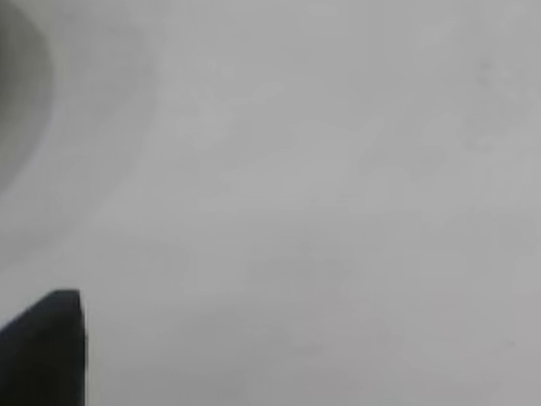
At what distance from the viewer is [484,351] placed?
31.9cm

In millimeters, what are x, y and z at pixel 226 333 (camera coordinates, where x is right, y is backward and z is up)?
(-16, -333, -47)

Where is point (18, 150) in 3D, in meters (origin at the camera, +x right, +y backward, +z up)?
(-0.107, -0.392, 0.023)

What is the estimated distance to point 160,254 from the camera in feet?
1.17

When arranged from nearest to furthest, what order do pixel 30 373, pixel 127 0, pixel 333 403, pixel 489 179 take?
1. pixel 30 373
2. pixel 333 403
3. pixel 489 179
4. pixel 127 0

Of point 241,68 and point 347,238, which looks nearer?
point 347,238

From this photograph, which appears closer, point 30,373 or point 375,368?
point 30,373

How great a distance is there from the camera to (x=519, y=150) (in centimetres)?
37.0

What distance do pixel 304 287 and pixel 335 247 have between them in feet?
0.07

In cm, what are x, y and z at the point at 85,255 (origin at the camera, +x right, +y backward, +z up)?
(-7.1, -35.8, -2.0)

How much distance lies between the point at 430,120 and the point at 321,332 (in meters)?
0.11

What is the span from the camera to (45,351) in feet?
0.36

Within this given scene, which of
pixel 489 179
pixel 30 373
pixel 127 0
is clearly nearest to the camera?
pixel 30 373

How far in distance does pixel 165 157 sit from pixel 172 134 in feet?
0.04

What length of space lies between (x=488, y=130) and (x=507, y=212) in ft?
0.14

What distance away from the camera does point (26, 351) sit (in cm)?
10.6

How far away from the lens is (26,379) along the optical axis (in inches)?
4.09

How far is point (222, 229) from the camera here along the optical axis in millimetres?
359

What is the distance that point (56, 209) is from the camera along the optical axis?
372 mm

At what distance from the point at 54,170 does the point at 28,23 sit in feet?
0.31

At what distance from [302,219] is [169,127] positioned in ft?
0.25

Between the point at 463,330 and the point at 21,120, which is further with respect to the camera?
the point at 21,120

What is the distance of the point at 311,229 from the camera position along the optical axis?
356 millimetres
